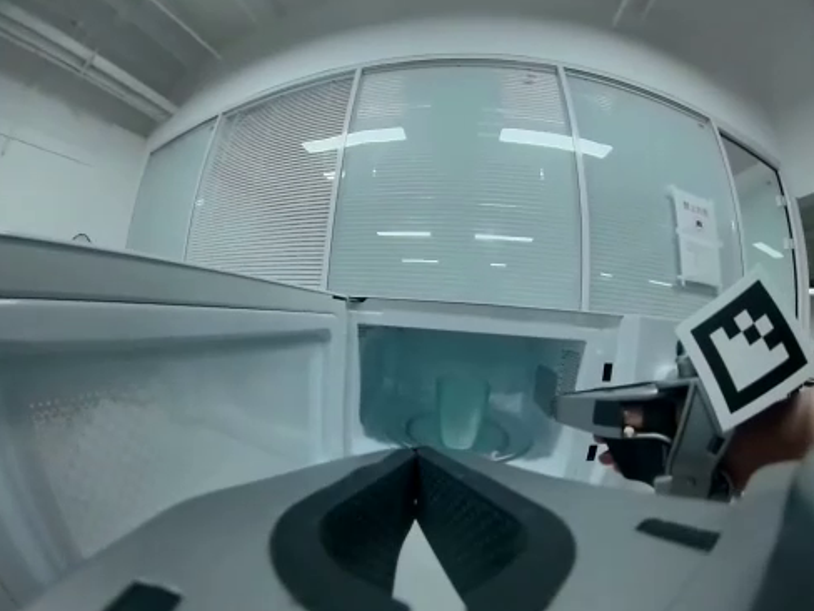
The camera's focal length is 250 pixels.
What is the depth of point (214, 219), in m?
1.200
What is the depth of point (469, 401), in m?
0.325
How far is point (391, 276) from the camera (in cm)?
101.4
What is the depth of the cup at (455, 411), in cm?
34.0
